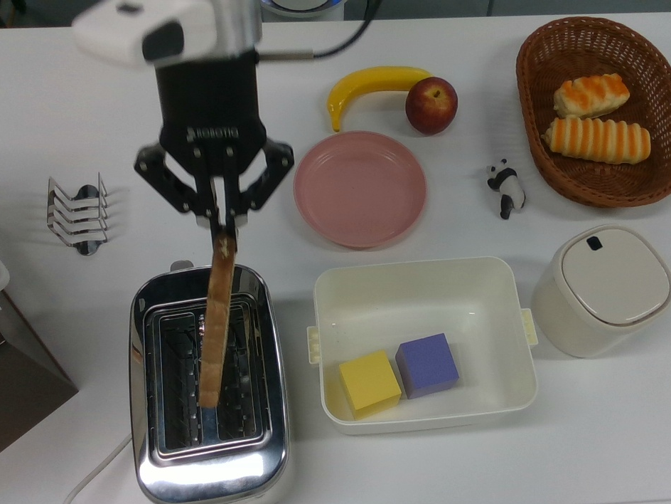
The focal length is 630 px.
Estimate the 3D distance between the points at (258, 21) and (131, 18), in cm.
9.2
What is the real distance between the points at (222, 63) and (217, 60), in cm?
1.6
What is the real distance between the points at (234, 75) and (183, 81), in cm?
3.7
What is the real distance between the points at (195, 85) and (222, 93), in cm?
2.0
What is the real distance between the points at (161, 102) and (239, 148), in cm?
6.8
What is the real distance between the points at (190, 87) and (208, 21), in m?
0.052
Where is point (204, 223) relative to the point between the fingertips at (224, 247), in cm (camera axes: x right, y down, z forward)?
-1.3, -2.0, -2.3
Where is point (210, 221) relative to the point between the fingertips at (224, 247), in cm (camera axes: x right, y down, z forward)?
-0.7, -2.2, -2.9
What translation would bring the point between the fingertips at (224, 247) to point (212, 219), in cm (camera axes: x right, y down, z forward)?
-0.5, -2.3, -3.0
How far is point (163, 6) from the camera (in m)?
0.405
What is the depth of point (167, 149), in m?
0.502
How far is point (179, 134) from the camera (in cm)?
49.6
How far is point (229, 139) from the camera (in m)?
0.503
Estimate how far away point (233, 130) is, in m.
0.500
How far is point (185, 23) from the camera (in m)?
0.411
